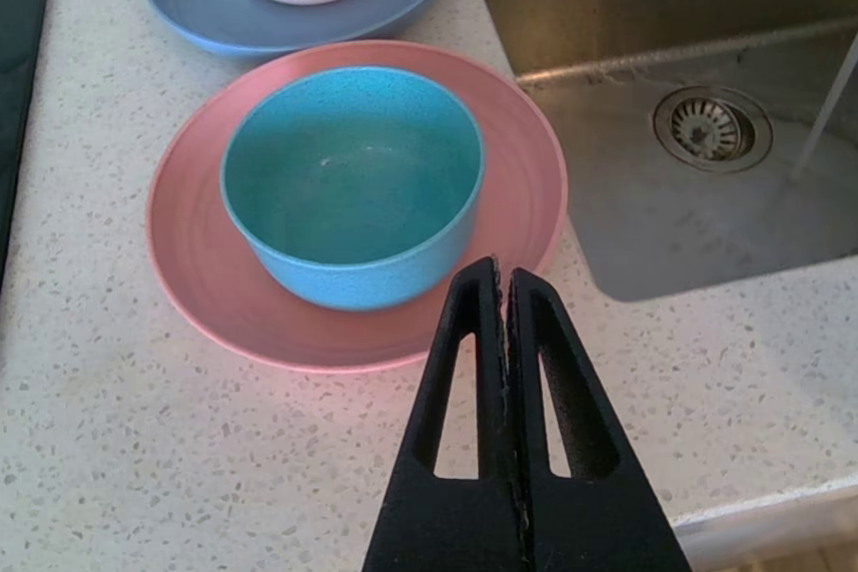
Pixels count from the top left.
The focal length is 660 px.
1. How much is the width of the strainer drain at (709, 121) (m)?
0.110 m
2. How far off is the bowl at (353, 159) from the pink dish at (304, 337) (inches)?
3.8 in
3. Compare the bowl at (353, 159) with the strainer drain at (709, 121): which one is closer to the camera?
the bowl
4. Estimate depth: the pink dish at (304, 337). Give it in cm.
27.0 cm
